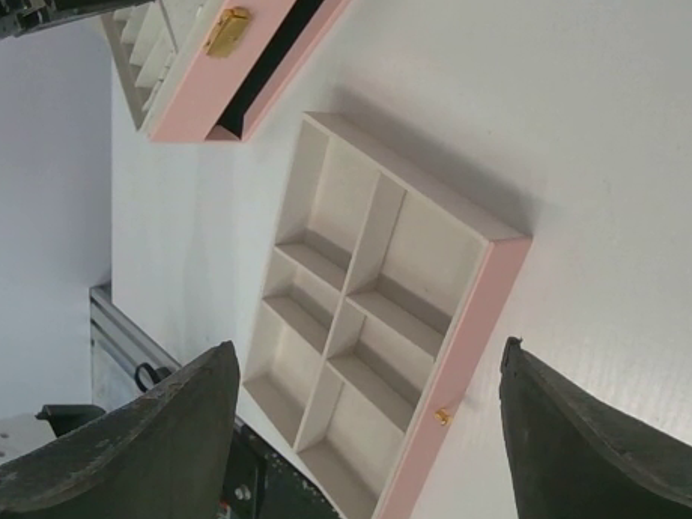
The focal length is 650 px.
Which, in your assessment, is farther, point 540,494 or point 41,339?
point 41,339

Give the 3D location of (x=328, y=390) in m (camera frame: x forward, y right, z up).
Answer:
(0.428, -0.011, -0.087)

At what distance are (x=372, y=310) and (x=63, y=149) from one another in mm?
530

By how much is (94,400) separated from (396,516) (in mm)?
597

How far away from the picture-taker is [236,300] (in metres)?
0.55

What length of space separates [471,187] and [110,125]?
0.57 m

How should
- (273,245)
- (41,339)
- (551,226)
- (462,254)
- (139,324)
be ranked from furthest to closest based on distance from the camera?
1. (41,339)
2. (139,324)
3. (273,245)
4. (462,254)
5. (551,226)

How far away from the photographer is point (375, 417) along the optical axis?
410 millimetres

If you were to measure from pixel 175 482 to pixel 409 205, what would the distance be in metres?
0.28

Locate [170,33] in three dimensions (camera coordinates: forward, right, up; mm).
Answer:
(420, -110, 142)

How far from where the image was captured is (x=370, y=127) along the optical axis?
0.40 meters

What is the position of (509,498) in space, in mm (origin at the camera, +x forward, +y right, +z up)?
(339, 88, -128)

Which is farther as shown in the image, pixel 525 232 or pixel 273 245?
pixel 273 245

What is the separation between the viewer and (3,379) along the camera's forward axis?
79.7cm

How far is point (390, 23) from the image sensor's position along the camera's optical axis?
0.37 m

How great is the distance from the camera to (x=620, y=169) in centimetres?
27.4

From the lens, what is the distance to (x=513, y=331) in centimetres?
32.5

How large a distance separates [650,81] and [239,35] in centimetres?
23.2

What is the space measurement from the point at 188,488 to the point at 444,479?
29.5cm

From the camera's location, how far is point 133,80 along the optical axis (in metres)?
0.47

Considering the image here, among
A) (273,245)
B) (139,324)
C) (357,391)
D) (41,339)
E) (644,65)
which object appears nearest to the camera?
(644,65)

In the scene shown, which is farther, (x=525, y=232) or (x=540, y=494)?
(x=525, y=232)

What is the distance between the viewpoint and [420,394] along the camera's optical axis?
37.4cm
